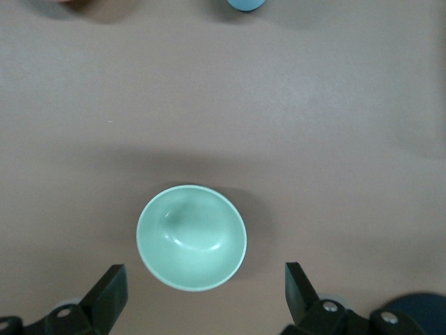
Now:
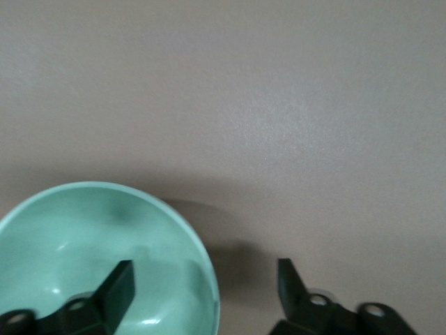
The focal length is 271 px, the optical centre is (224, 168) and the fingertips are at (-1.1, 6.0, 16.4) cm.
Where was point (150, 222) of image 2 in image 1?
[210, 198]
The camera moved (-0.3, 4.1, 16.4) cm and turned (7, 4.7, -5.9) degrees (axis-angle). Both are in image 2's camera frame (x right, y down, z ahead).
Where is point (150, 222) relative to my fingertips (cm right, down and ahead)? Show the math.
Same point in image 1: (210, 198)
Lens distortion: small
Without the rotation = (210, 198) rotated by (-7, -4.7, 5.9) degrees = (182, 230)
Disparity in x = 182 - 150 = 32 px
Pixels from centre = 182 - 224 = -42 px
Depth = (focal length · move right - pixels from centre · move ahead) / disparity = (271 · (-0.3) - (-42) · 16.4) / 32 = (-81.3 - (-688.8)) / 32 = 607.5 / 32 = 19.0 cm
Right of the camera = (x - centre x) · depth / focal length = (150 - 224) · 19.0 / 271 = -5.2 cm
Down from the camera = (y - centre y) · depth / focal length = (222 - 168) · 19.0 / 271 = 3.8 cm
Offset = (right, down, depth) - fingertips = (-5.2, 3.8, 19.0) - (-1.1, 6.0, 16.4) = (-4.1, -2.2, 2.6) cm
Would the fingertips close on that exact spot? no
